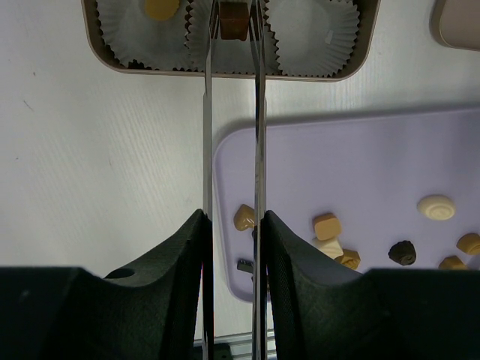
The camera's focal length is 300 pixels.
[request] If this photo were flipped vertically, which side would the dark brown chocolate at (402, 253) be on, right or left?
[reply] right
[request] If you average the pixel positions of the white paper cup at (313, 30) and the brown square chocolate at (234, 15), is the result to the left or right of the white paper cup?
[reply] left
[request] Suppose someone at the camera is told the brown square chocolate at (234, 15) is leftward of the white paper cup. Were they told the truth?
[reply] yes
[request] Of the dark brown chocolate at (402, 253) and the brown square chocolate at (234, 15), is the brown square chocolate at (234, 15) the one that isn't nearer the camera?
[reply] no
[request] With equal real widths, which would appear narrower in the image: the brown square chocolate at (234, 15) or the dark brown chocolate at (402, 253)?
[reply] the dark brown chocolate
